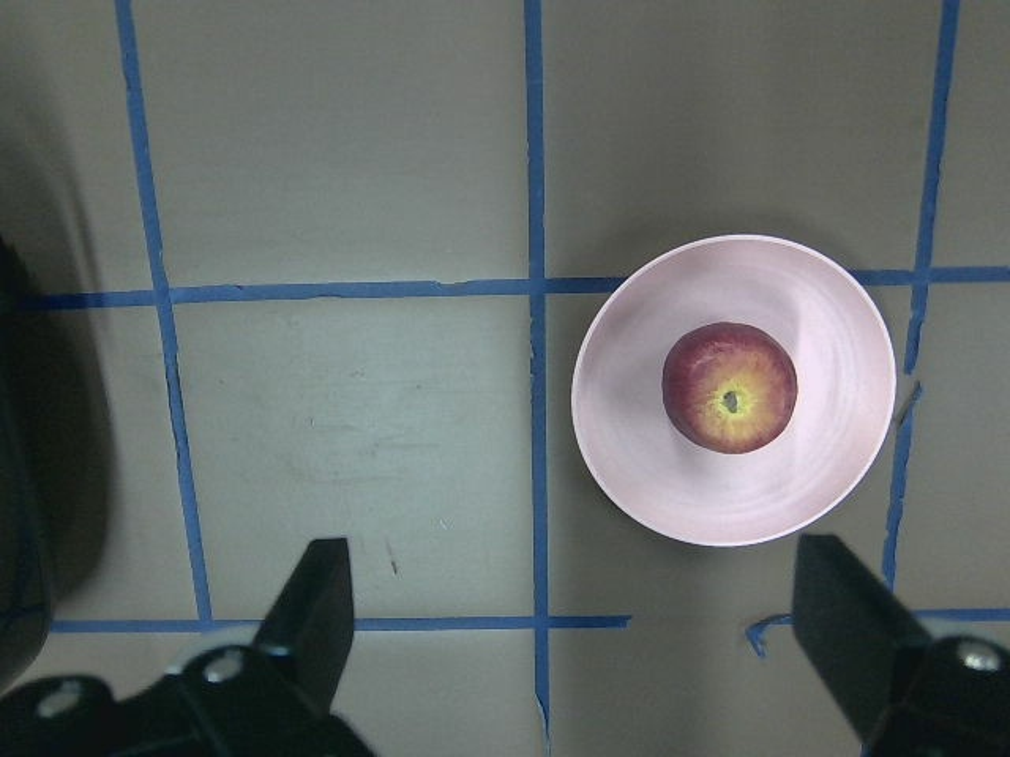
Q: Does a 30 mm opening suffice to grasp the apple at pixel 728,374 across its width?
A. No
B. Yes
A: A. No
